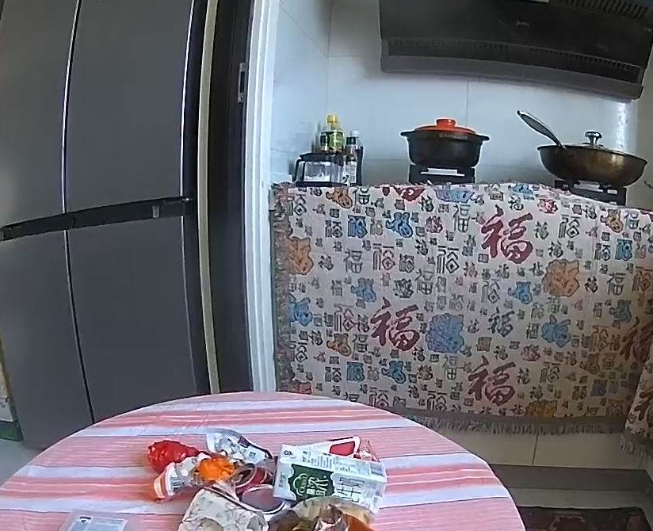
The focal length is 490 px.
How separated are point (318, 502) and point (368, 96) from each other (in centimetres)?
141.9

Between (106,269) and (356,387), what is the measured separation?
727 millimetres

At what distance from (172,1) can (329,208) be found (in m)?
0.666

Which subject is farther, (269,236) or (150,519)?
(269,236)

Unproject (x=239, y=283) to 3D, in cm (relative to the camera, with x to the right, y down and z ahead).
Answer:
(-19.9, 3.6, 109.9)

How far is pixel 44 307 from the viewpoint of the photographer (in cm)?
128.6

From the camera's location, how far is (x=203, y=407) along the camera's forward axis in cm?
64.8

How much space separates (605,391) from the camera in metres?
0.939

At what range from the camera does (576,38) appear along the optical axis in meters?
1.280

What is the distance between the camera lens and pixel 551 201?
36.36 inches

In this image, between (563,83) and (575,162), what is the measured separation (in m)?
0.449

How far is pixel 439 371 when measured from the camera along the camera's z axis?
3.446ft

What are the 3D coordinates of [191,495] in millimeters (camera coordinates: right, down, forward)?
(-144, 221, 434)

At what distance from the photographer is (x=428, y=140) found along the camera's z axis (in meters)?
1.265

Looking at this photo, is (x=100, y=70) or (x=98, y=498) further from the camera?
(x=100, y=70)

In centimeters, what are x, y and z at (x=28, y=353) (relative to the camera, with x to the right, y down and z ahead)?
(-98.3, 21.7, 135.0)

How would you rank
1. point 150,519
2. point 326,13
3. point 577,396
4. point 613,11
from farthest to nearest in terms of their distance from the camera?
point 326,13, point 613,11, point 577,396, point 150,519

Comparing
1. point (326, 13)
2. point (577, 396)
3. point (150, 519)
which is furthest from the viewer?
point (326, 13)

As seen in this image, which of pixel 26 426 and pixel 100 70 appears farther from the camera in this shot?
pixel 26 426

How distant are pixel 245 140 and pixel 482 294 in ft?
2.025

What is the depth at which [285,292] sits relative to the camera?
111.6cm

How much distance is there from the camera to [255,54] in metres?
1.023

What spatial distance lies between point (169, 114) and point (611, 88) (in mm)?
1329
